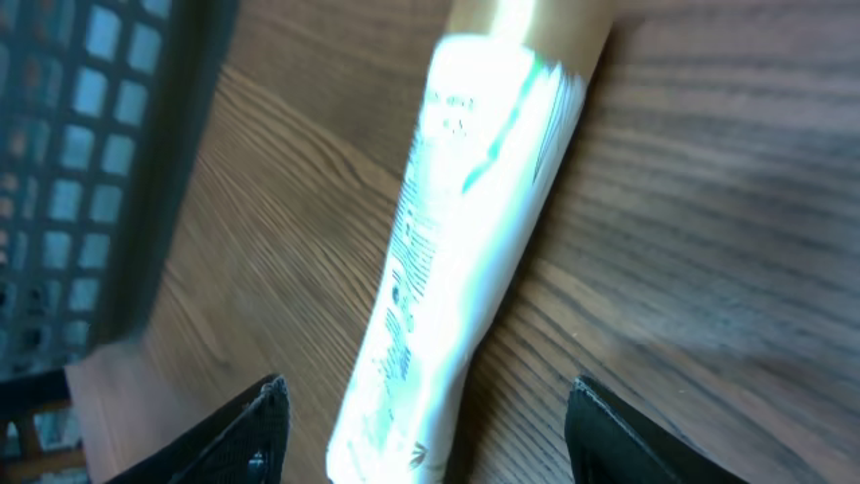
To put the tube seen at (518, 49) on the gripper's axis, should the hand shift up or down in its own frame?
Up.
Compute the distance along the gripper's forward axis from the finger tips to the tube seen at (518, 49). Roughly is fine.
5 cm.
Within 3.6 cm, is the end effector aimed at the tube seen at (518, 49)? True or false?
False.
